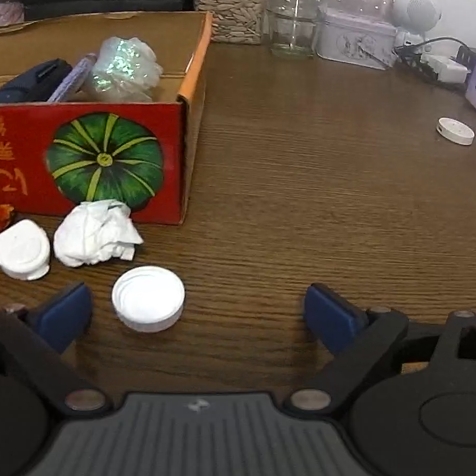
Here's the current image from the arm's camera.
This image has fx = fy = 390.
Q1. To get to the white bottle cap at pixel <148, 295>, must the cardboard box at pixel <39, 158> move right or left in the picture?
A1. right

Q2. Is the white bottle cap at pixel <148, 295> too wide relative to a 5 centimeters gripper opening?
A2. nope

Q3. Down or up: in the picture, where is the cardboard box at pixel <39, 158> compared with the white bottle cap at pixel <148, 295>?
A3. up

